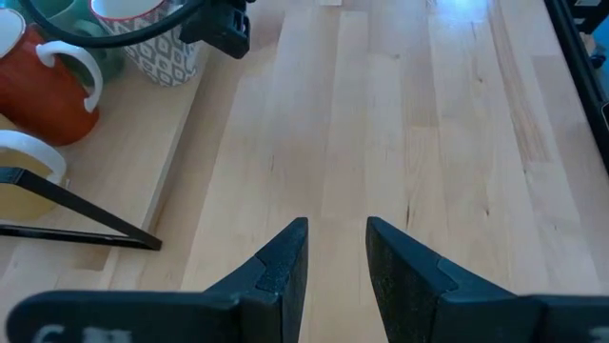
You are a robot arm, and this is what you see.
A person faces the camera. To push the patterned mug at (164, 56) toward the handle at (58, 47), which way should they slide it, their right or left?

right

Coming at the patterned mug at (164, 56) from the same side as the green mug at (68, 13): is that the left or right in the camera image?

left

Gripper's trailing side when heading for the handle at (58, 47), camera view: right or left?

right

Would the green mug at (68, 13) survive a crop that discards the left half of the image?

no

